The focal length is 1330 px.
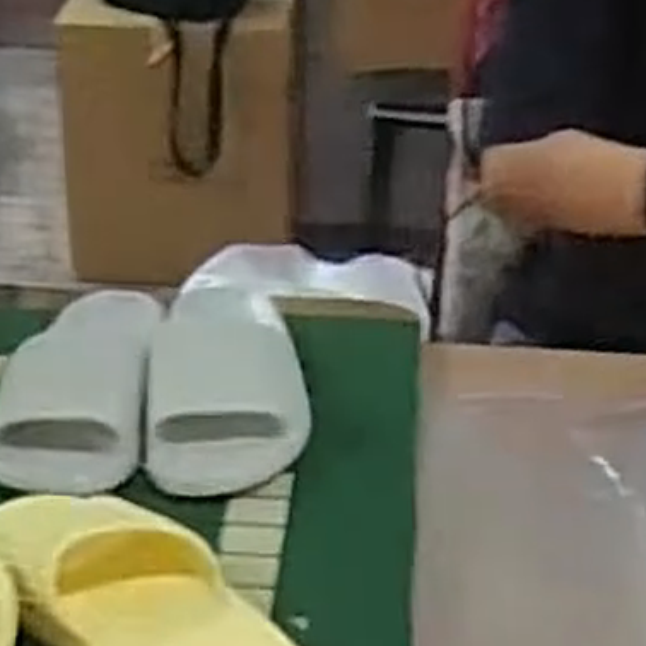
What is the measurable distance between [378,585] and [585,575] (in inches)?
4.72

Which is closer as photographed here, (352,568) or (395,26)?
(352,568)

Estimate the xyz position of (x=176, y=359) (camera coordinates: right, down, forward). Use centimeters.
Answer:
(-10.0, 2.5, 90.4)

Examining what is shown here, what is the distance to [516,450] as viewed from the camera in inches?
36.31

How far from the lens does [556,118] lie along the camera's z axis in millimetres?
1099

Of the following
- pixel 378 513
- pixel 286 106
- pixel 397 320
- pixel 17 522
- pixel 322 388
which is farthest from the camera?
pixel 286 106

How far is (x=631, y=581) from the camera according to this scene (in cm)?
77.4

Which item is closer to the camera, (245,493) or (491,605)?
(491,605)

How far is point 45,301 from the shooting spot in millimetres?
1133

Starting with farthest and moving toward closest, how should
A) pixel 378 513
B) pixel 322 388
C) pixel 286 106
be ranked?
pixel 286 106, pixel 322 388, pixel 378 513

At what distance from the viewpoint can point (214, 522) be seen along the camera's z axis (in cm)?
82.9

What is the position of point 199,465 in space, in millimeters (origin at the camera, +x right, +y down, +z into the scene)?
(-80, 92, 850)

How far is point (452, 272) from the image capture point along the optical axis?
1411mm

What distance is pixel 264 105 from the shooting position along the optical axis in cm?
223.9

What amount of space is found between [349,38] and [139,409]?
1.68 metres

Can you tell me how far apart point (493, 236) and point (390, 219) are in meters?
1.11

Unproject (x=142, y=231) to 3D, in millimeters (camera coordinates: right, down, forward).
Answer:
(-313, -158, 2305)

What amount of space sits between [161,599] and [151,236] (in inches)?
64.67

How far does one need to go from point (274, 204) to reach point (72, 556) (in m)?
1.65

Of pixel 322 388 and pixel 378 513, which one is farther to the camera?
pixel 322 388

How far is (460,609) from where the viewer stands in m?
0.76

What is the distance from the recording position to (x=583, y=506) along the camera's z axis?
83.3 centimetres

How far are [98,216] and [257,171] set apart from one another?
0.934ft
